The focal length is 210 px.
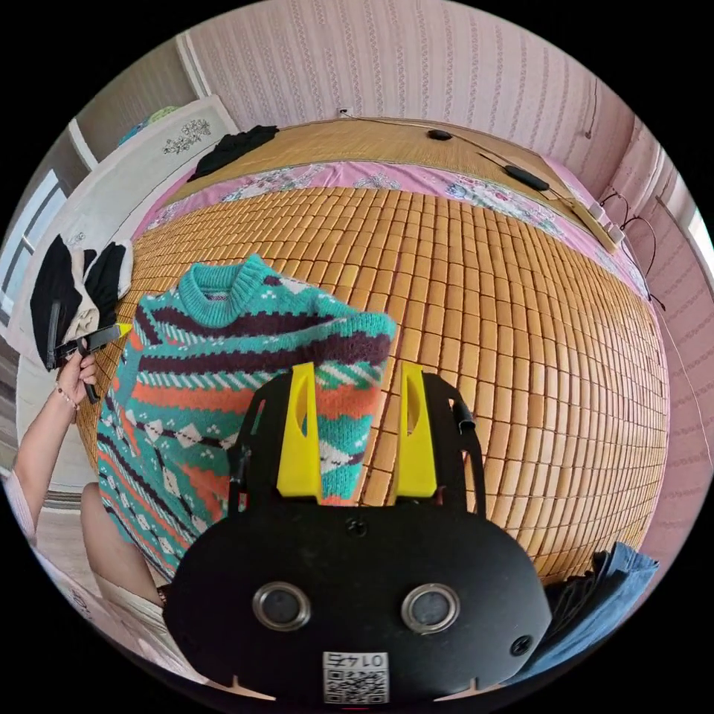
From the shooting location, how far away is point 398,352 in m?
0.211

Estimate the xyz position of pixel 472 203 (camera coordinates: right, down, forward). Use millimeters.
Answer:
(215, -305, 290)

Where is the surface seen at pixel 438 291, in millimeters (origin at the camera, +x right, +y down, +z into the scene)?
(94, -86, 229)

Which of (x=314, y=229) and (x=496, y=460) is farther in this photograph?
(x=314, y=229)

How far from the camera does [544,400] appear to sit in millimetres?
175

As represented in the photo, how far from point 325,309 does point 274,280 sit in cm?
7.9

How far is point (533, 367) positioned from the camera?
187 mm

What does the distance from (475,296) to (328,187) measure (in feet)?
1.202

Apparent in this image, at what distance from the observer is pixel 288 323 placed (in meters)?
0.212

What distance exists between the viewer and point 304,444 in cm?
7.2

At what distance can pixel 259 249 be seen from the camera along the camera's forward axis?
0.939 ft

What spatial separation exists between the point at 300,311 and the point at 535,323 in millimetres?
284

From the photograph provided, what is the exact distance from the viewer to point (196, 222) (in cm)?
37.1

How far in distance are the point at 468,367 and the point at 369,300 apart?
0.435 ft

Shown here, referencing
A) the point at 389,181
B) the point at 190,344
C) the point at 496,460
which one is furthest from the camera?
the point at 389,181

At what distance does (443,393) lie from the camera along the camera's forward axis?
0.092 meters

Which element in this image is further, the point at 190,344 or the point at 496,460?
the point at 190,344

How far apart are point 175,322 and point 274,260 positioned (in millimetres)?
188

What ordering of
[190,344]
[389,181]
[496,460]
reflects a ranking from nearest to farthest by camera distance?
[496,460] < [190,344] < [389,181]

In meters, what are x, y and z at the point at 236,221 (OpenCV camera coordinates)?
(-0.268, -0.309, 0.339)

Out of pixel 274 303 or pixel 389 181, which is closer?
pixel 274 303

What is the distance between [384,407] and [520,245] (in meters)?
0.339

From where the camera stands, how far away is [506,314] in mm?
211
